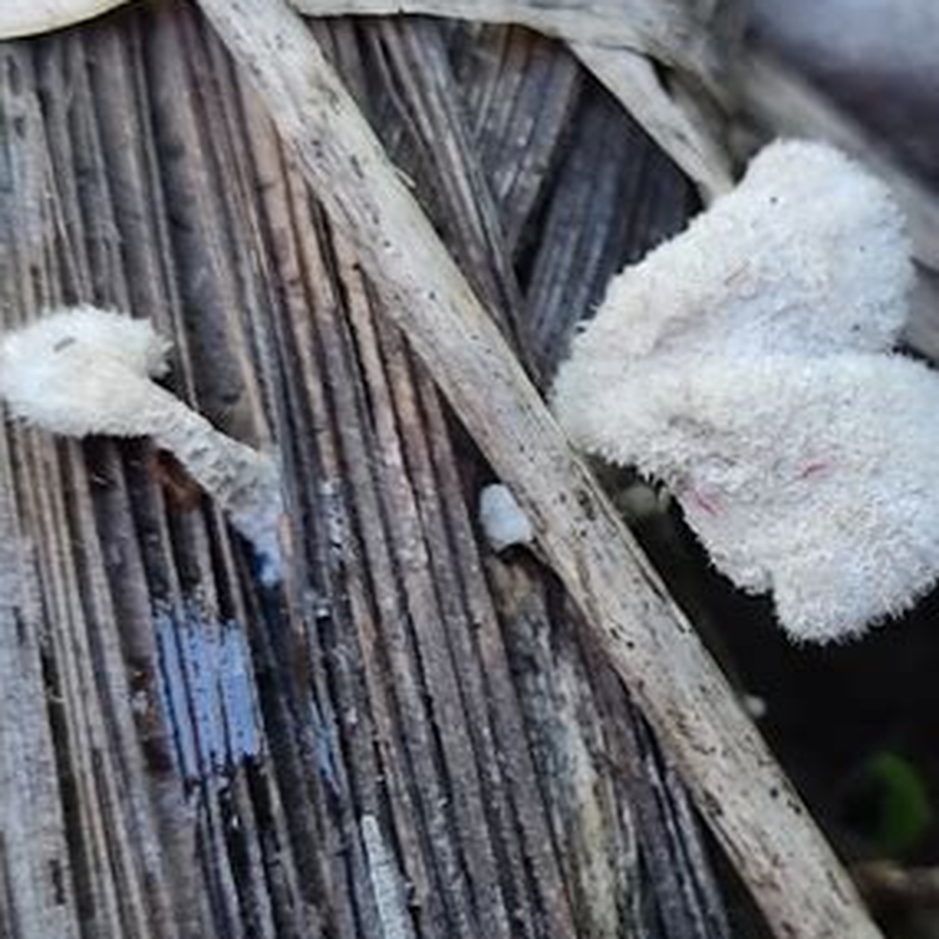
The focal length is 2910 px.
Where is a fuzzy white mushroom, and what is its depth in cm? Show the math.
Position in the image: (785, 397)
Opposite edges: (710, 209), (878, 621)
Span in pixels = sqrt((878 - 710)^2 + (621 - 209)^2) = 445 px
Physical span ≈ 2.0 cm
Depth = focal length * physical span / span in pixels = 2910 * 2.0 / 445 = 13.1 cm
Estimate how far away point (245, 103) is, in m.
0.131
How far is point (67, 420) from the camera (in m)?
0.122
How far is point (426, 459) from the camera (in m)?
0.129
